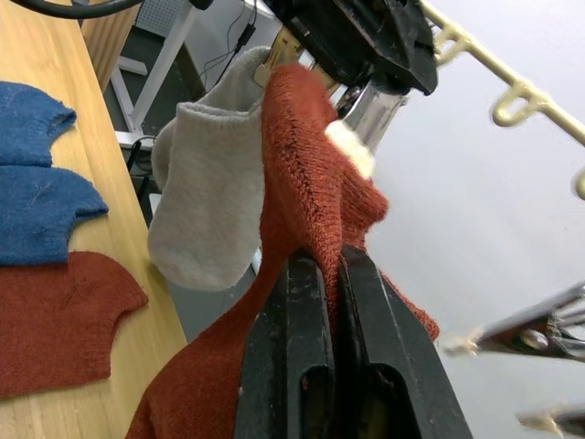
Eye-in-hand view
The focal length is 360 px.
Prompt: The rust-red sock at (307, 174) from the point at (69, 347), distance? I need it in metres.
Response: approx. 0.211 metres

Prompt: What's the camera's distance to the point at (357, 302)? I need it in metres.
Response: approx. 0.069 metres

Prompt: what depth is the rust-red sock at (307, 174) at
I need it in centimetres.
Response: approx. 9.2 centimetres

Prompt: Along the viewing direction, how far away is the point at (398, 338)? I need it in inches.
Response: approx. 2.5 inches

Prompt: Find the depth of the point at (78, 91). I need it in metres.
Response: approx. 0.350 metres

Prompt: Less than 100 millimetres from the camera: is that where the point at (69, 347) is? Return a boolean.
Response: false

